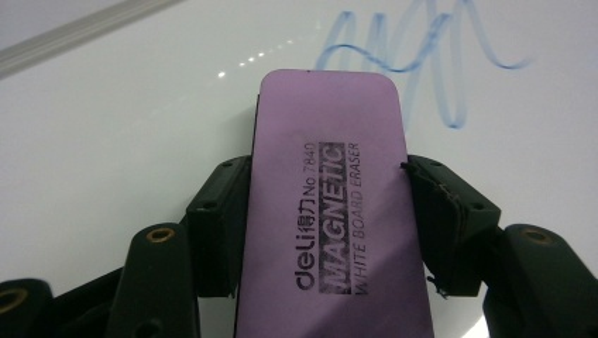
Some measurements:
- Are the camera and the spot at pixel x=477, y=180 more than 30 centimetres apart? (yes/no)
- no
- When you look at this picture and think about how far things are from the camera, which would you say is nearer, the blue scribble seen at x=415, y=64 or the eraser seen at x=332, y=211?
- the eraser
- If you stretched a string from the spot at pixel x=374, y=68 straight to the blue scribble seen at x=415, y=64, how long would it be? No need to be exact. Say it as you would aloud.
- two centimetres
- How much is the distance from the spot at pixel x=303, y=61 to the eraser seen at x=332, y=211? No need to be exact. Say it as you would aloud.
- ten centimetres
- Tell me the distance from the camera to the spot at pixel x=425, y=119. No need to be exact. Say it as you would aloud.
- fourteen centimetres
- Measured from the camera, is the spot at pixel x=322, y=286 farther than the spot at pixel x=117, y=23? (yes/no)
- no
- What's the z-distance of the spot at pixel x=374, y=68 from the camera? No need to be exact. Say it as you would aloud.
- fifteen centimetres
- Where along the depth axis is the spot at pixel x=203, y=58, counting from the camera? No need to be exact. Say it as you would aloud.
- fifteen centimetres
